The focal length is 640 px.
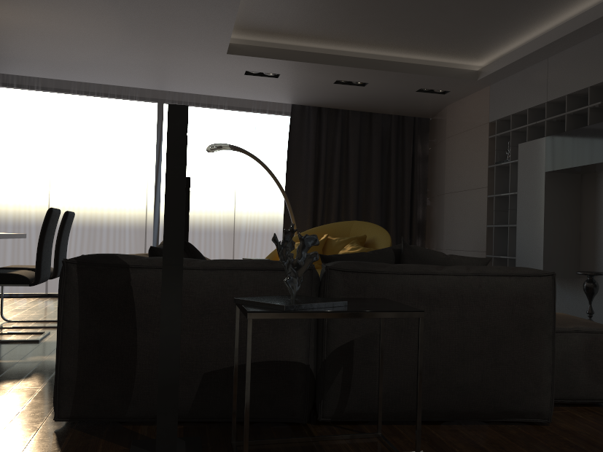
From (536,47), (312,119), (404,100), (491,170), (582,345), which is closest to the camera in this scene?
(582,345)

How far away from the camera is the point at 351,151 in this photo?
8580mm

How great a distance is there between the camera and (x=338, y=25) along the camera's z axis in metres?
5.69

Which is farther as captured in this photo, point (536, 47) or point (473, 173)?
point (473, 173)

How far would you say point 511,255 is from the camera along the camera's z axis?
20.5 feet

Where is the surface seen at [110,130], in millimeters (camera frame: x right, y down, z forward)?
(-2313, -1171, 8103)

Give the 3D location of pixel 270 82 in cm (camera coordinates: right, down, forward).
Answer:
(-34, -159, 717)

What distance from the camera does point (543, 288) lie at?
2.74 meters

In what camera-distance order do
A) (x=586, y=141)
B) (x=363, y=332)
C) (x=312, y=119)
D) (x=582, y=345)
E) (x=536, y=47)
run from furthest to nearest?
1. (x=312, y=119)
2. (x=536, y=47)
3. (x=586, y=141)
4. (x=582, y=345)
5. (x=363, y=332)

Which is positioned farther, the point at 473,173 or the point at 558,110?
the point at 473,173

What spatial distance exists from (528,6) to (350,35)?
5.50 feet

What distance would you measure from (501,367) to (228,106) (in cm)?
650

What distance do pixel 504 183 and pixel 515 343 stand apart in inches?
165

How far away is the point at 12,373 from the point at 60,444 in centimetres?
141

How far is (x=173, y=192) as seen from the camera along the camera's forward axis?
2373 mm

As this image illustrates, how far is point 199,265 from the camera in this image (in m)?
2.77

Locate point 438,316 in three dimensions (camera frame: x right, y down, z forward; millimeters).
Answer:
(586, 386, 2705)

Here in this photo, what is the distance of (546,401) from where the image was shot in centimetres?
273

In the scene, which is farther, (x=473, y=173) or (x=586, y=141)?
(x=473, y=173)

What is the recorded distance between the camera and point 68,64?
685 cm

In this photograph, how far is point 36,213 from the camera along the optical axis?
7.93 metres

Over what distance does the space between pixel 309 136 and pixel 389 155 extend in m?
1.18

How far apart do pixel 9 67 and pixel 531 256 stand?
5.70 m
